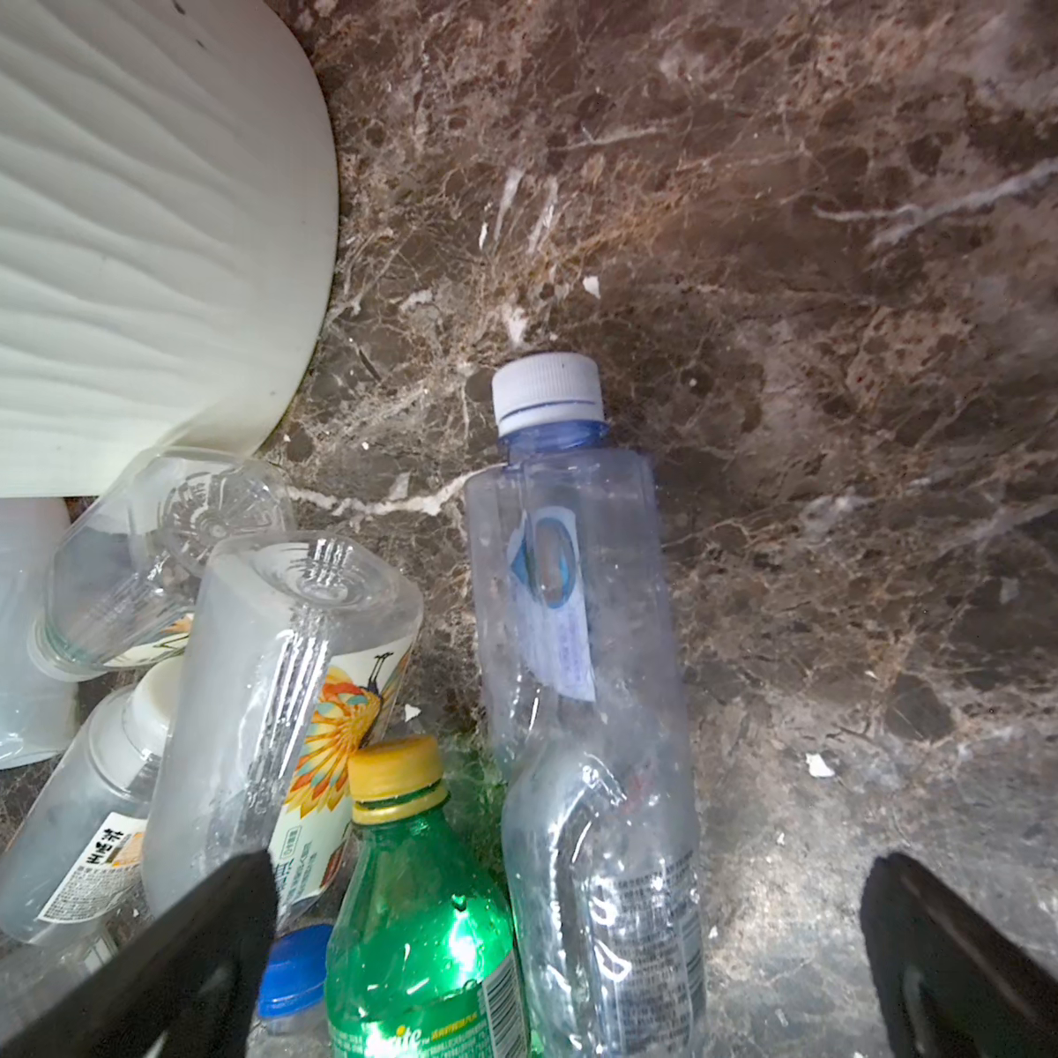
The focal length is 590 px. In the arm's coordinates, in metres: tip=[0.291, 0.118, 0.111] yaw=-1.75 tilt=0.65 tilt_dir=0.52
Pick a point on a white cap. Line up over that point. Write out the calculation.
White cap: pixel (548, 387)
Going straight down, the gripper lands at: (692, 745)
Error right in the picture ≈ -0.034 m
Error up in the picture ≈ 0.092 m
Picture right, in the arm's axes = (cos(yaw), sin(yaw)) = (cos(-1.75), sin(-1.75)) = (-0.178, -0.984)
Picture up, in the arm's axes = (-sin(yaw), cos(yaw)) = (0.984, -0.178)
Move = error right × picture right + error up × picture up = -0.034 × (-0.178, -0.984) + 0.092 × (0.984, -0.178) = (0.097, 0.017) m
Goal = tip + move = (0.291, 0.118) + (0.097, 0.017) = (0.388, 0.135) m
Distance to move = √(0.097² + 0.017²) = 0.098 m
Lined up before moving (within 0.02 m)? 0.098 ≥ 0.02, so no
